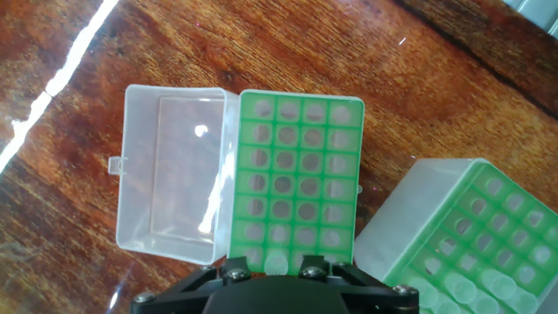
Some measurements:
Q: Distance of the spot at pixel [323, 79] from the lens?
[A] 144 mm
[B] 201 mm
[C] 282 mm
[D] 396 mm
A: D
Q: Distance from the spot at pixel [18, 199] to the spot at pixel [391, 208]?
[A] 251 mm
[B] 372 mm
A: B
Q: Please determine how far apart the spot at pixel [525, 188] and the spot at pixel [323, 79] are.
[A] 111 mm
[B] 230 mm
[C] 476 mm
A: B
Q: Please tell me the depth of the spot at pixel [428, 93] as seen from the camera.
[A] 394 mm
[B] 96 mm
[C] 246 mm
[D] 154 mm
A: A
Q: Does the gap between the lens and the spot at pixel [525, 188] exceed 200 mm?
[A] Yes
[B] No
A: A
